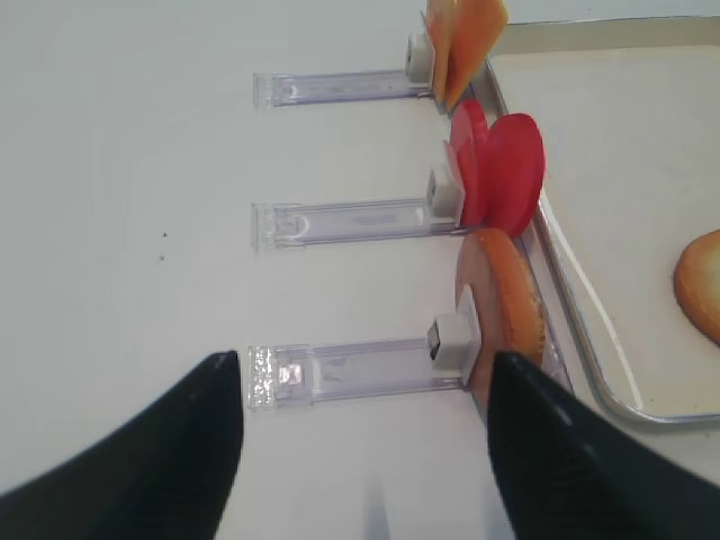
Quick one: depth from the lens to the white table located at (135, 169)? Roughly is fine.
About 426 millimeters.
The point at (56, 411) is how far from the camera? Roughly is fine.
About 316 millimeters.
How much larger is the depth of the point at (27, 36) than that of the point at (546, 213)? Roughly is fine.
About 124 millimeters.
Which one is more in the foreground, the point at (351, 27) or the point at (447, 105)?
The point at (447, 105).
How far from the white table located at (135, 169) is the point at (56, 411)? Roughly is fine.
About 188 millimeters.
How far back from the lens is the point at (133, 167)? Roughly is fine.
About 428 millimeters.
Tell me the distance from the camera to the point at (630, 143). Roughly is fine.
About 439 millimeters.
